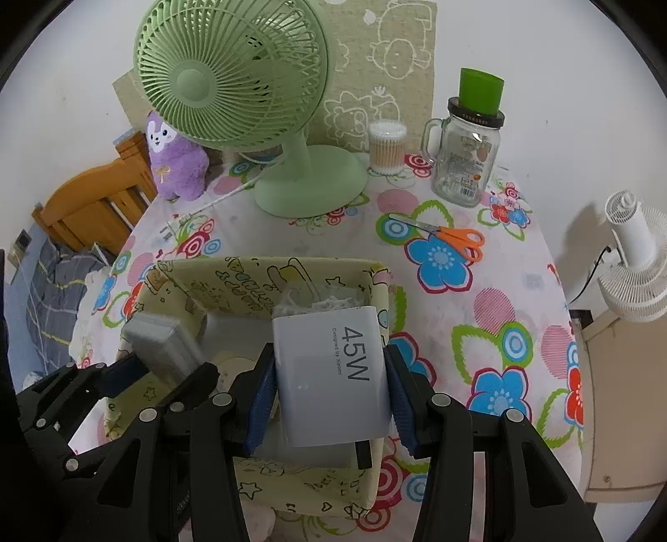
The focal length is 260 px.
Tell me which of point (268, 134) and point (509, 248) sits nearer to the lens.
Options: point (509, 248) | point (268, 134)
point (268, 134)
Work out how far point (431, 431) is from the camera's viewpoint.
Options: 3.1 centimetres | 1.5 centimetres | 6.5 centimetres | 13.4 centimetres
6.5 centimetres
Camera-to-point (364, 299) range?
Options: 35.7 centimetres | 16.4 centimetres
16.4 centimetres
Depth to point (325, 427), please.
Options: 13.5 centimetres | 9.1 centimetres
9.1 centimetres
